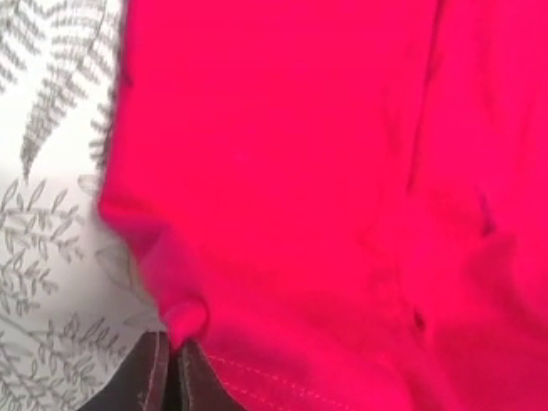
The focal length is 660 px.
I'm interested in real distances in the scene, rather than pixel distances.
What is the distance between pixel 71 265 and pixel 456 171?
0.133 metres

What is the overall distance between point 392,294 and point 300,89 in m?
0.076

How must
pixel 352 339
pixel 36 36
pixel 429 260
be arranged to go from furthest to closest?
pixel 429 260, pixel 352 339, pixel 36 36

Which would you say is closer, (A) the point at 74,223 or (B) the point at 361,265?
(A) the point at 74,223

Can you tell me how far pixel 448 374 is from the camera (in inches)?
9.41

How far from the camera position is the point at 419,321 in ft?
0.786

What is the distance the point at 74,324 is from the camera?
199mm

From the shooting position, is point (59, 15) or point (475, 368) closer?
point (59, 15)

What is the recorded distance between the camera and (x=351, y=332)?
21.9 centimetres

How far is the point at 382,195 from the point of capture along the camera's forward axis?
0.748 feet

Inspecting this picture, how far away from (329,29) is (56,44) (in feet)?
0.277

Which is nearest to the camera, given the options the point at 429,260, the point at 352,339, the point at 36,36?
the point at 36,36

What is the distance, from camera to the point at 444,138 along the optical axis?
23.4 centimetres

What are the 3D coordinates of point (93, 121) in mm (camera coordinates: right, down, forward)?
(-54, -25, 194)

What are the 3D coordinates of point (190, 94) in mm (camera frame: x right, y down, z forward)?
(-26, -33, 200)

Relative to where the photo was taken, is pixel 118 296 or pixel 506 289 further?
pixel 506 289

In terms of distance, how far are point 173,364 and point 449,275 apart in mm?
145

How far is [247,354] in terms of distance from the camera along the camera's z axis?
196 millimetres

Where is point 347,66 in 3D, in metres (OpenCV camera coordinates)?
(0.023, -0.043, 0.220)

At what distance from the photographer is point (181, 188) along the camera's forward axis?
20.1 cm

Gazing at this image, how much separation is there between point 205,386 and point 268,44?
129 mm

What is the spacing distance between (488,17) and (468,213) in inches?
2.56

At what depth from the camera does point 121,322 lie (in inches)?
8.06
